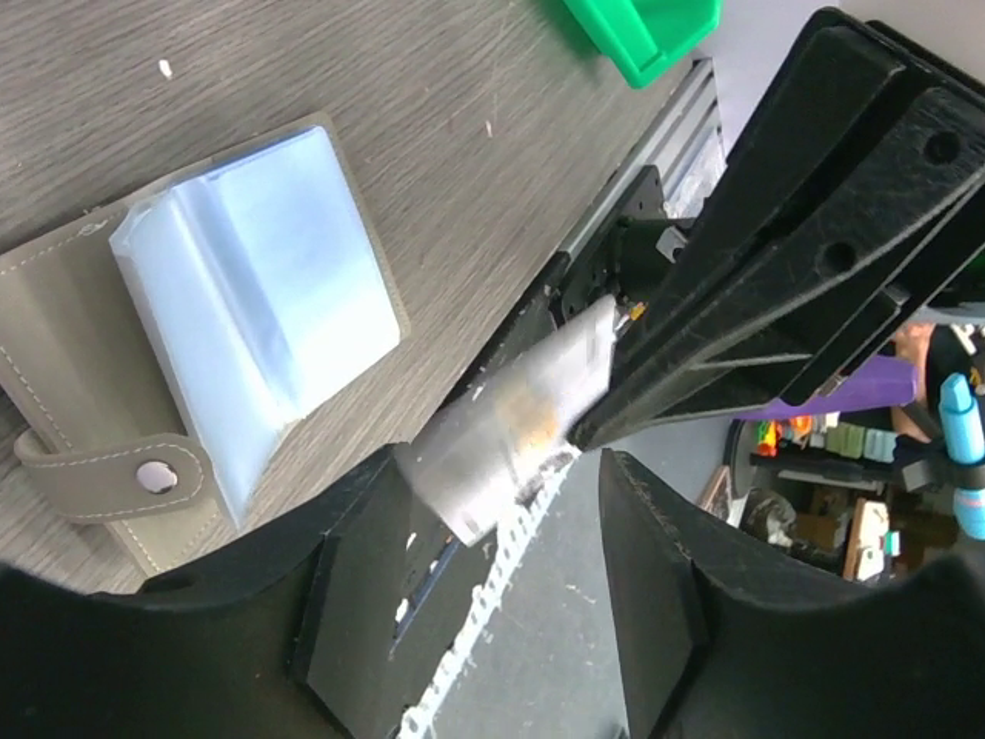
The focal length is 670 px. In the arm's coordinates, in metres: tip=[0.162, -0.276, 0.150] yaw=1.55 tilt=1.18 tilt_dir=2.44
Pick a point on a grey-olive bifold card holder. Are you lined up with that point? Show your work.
Grey-olive bifold card holder: at (176, 322)
Where the gripper would land if it went straight down: (487, 451)
Gap right in the image ~ -0.016 m
Gap up in the image ~ 0.030 m
Image right, in the arm's axes = (cos(yaw), sin(yaw)) = (cos(1.55), sin(1.55)) = (0.021, 1.000)
Image up, in the arm's axes = (-sin(yaw), cos(yaw)) = (-1.000, 0.021)
Move = gap right * image right + gap up * image up = -0.016 * (0.021, 1.000) + 0.030 * (-1.000, 0.021) = (-0.030, -0.015) m
New position = tip + move = (0.162, -0.276) + (-0.030, -0.015) = (0.132, -0.291) m
Length of the move = sqrt((-0.030)**2 + (-0.015)**2) = 0.034 m
Lined up (within 0.02 m)? 0.034 >= 0.02, so no
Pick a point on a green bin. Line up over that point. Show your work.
Green bin: at (647, 31)
Where the gripper would land if it went straight down: (487, 451)
Gap right in the image ~ 0.295 m
Gap up in the image ~ 0.218 m
Image right, in the arm's axes = (cos(yaw), sin(yaw)) = (cos(1.55), sin(1.55)) = (0.021, 1.000)
Image up, in the arm's axes = (-sin(yaw), cos(yaw)) = (-1.000, 0.021)
Move = gap right * image right + gap up * image up = 0.295 * (0.021, 1.000) + 0.218 * (-1.000, 0.021) = (-0.212, 0.300) m
New position = tip + move = (0.162, -0.276) + (-0.212, 0.300) = (-0.050, 0.024) m
Length of the move = sqrt((-0.212)**2 + 0.300**2) = 0.367 m
Lined up to begin with (within 0.02 m)? 0.367 >= 0.02, so no
